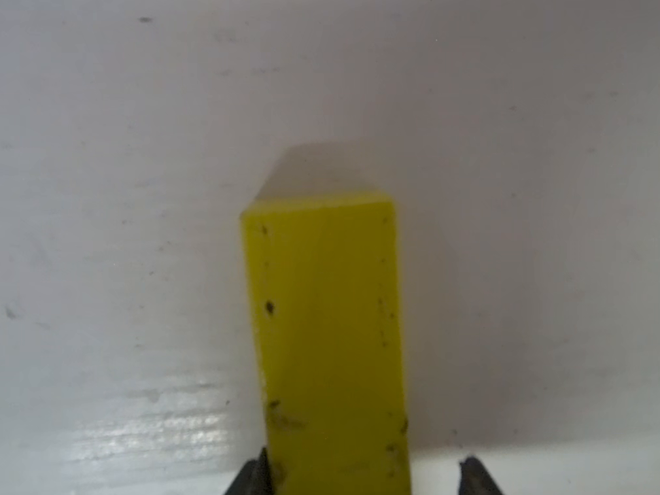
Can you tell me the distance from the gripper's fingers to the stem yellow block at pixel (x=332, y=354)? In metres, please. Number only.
0.031
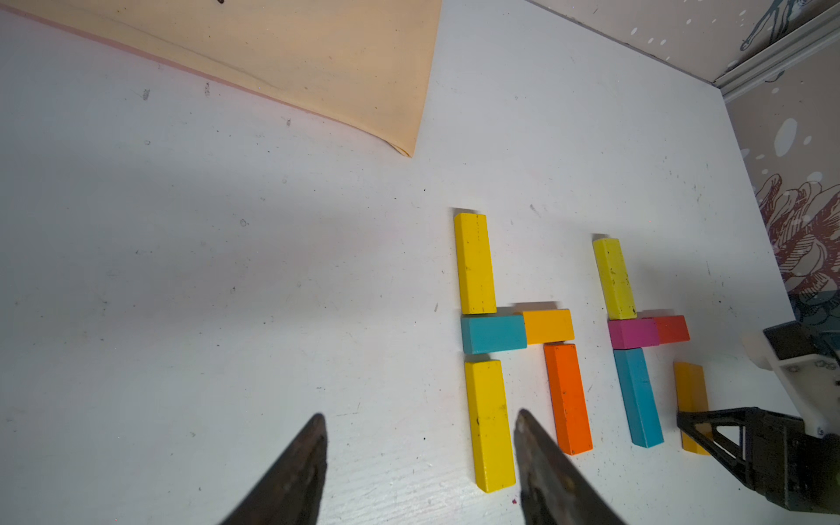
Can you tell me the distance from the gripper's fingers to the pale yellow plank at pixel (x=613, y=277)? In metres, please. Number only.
0.333
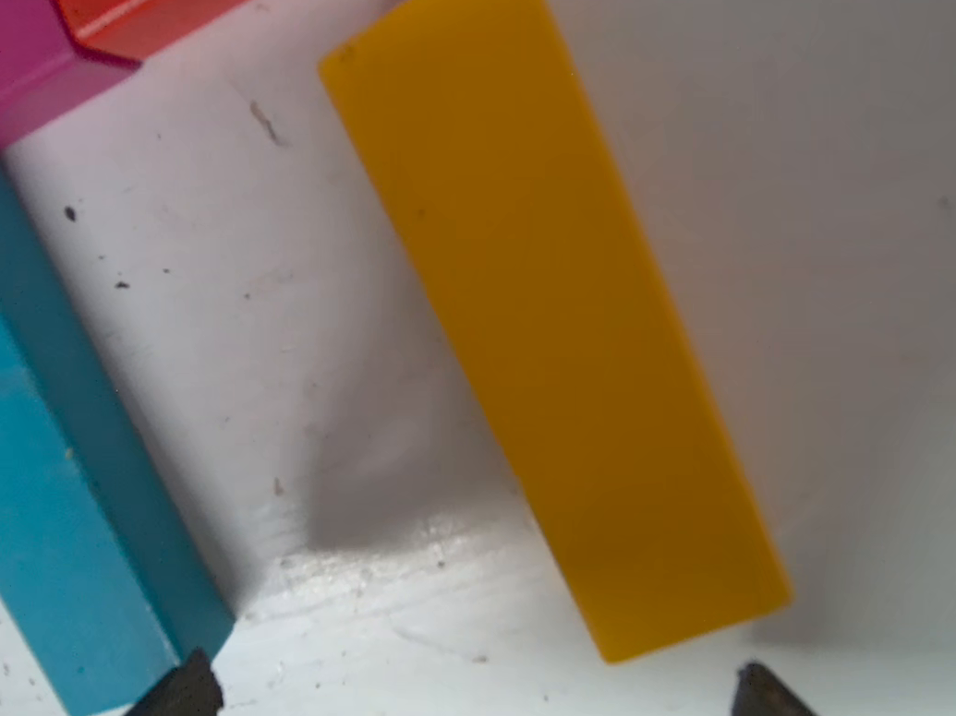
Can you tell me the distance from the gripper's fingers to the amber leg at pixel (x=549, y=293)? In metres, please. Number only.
0.060
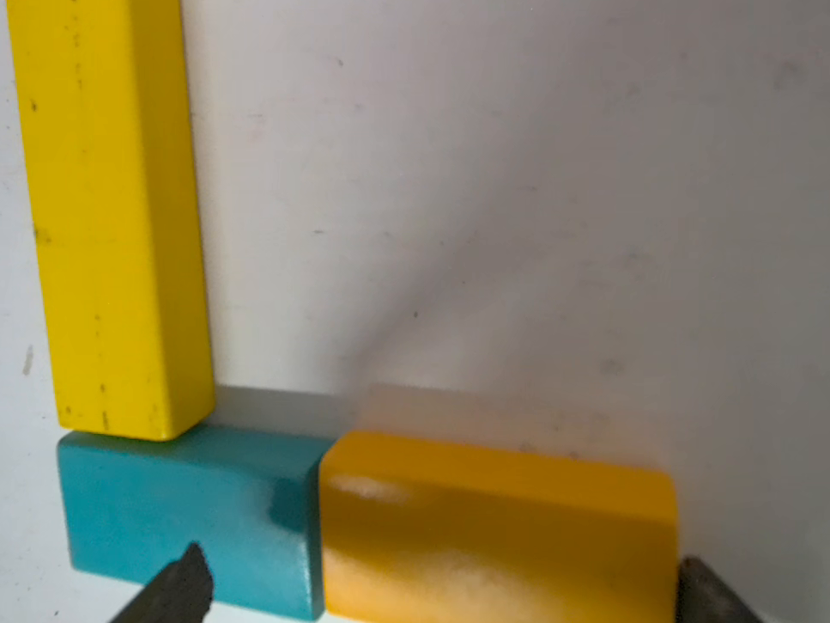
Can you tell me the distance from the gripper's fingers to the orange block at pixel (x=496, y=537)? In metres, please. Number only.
0.015
